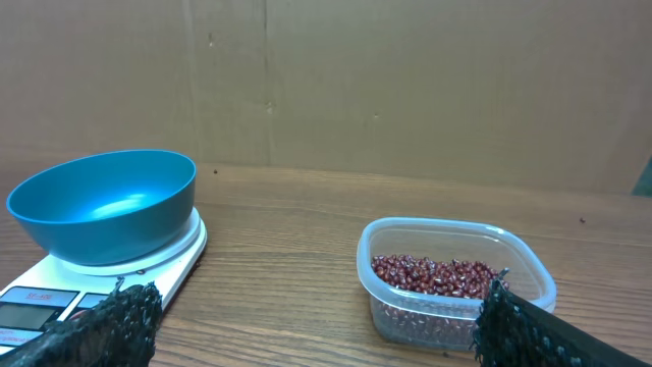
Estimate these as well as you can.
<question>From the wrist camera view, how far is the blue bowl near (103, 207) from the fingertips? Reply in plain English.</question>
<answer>It's 40.0 centimeters.</answer>
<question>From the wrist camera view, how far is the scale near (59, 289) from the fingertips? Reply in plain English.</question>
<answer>It's 33.6 centimeters.</answer>
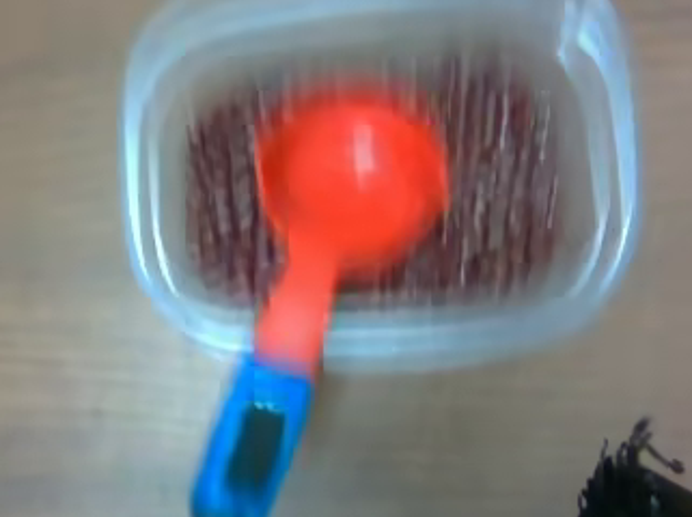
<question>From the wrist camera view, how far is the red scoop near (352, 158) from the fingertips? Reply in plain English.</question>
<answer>It's 16.9 centimeters.</answer>
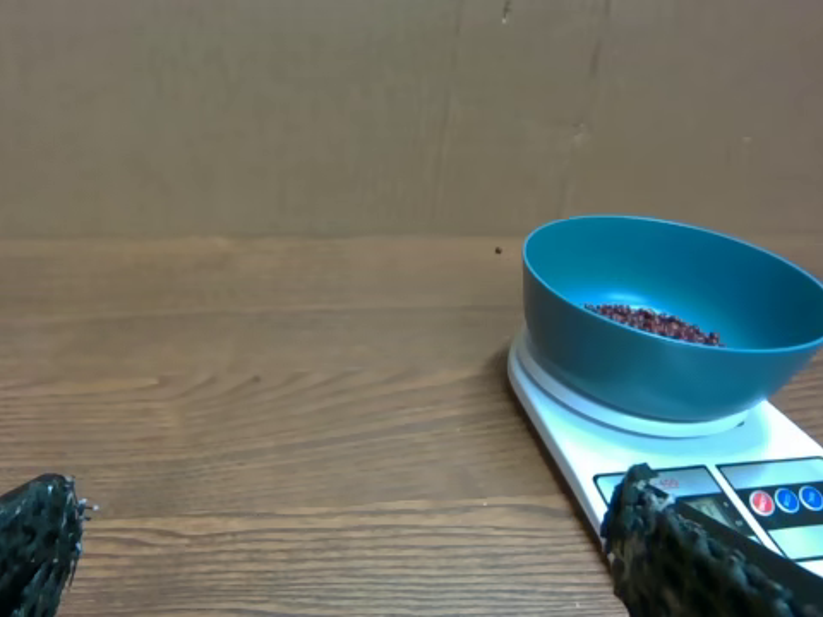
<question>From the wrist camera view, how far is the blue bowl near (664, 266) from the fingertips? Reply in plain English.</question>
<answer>It's 38.1 centimeters.</answer>
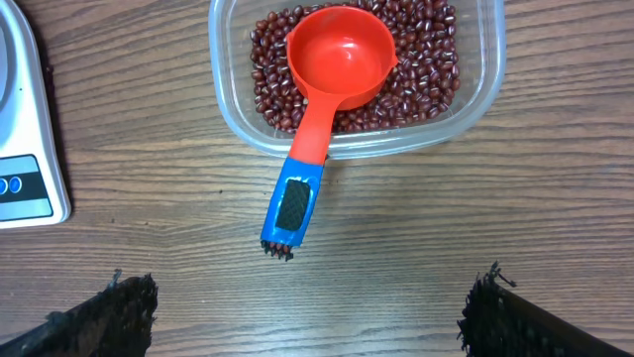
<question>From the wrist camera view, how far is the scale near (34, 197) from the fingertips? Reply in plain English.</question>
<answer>It's 30.2 centimeters.</answer>
